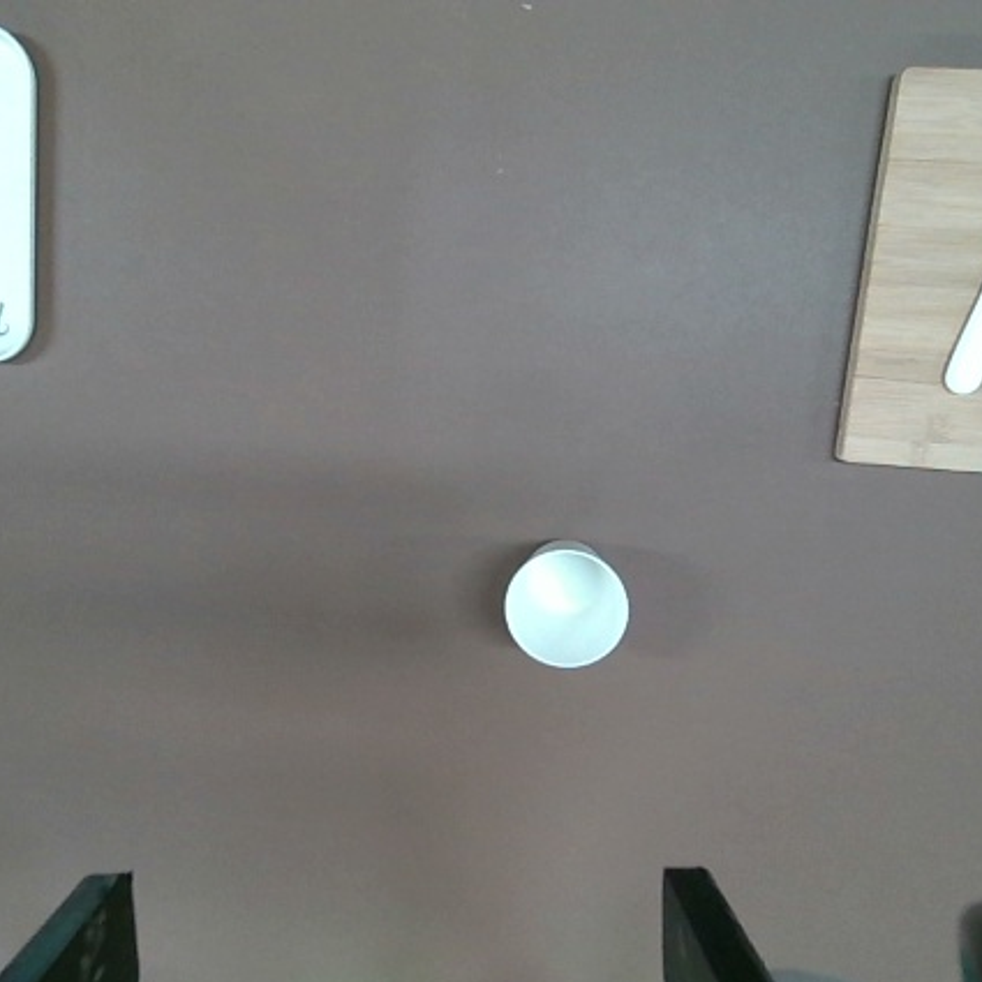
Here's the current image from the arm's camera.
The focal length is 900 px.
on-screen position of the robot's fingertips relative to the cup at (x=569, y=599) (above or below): Below.
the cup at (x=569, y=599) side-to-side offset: Right: 4 inches.
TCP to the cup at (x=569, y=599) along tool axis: 17 inches.
